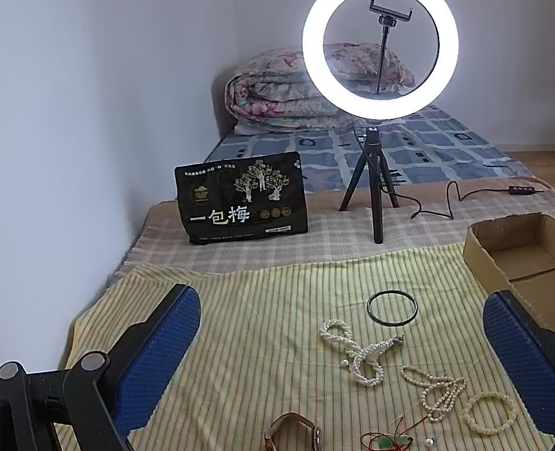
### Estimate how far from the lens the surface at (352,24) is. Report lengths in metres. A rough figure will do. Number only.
1.50

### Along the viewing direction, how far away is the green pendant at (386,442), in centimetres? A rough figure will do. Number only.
29

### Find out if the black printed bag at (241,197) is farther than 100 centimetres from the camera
No

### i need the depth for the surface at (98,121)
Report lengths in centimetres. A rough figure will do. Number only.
55

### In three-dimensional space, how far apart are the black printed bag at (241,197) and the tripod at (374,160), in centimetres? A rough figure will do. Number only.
25

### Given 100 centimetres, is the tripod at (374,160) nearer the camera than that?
Yes

